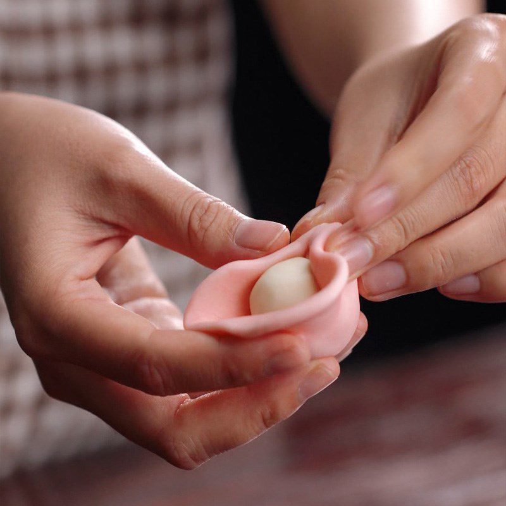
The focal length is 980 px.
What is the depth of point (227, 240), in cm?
33.4
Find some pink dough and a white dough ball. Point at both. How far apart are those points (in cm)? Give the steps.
Pink dough: pixel (299, 318), depth ~ 29.7 cm
White dough ball: pixel (283, 286), depth ~ 31.7 cm
Difference across the image ~ 1.0 cm
Depth difference = 31.7 - 29.7 = 2.0 cm
Straight-line distance = sqrt(difference across the image**2 + depth difference**2) = sqrt(1.0**2 + 2.0**2) = 2.2 cm
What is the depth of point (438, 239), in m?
0.349
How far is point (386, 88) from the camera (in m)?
0.379
